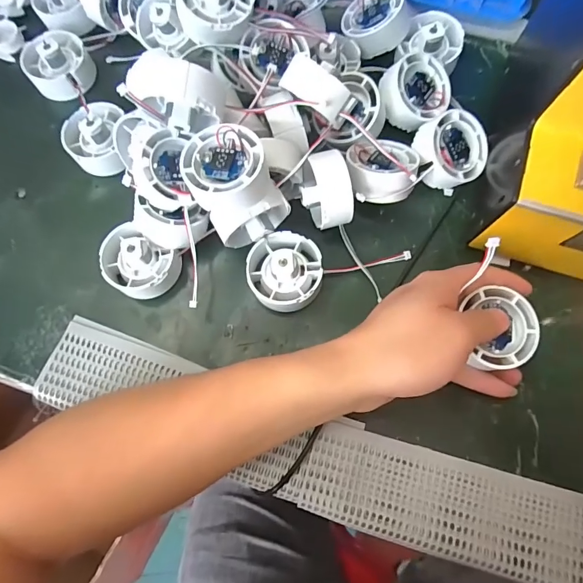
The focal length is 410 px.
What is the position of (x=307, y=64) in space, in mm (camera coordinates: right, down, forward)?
(10, -152, 275)

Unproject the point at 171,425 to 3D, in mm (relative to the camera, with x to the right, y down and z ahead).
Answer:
(-66, 73, 224)

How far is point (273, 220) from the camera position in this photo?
316 mm

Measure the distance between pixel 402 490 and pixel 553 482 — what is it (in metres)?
0.097

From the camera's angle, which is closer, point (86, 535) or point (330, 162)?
point (86, 535)

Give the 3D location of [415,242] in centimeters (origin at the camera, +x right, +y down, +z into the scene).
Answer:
(9.7, -3.8, 32.0)

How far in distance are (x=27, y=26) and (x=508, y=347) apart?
491mm

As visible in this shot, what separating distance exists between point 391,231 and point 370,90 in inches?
4.28

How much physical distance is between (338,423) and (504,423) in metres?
0.114

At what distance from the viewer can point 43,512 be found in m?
0.221

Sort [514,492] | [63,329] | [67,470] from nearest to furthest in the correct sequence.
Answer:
[67,470] → [514,492] → [63,329]

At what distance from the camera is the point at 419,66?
329 millimetres

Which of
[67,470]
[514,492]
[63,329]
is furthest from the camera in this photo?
[63,329]

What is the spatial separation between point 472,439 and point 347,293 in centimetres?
13.1

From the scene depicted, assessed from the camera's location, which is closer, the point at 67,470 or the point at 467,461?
the point at 67,470

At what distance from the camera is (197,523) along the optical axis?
0.480 meters

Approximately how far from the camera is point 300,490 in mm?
271

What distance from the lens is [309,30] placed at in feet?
1.046

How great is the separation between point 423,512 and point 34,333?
0.301 meters

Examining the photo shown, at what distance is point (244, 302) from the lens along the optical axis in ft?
1.008

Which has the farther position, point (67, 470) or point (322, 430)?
point (322, 430)

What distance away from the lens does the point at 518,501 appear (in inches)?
10.45

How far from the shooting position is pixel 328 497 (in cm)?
26.9
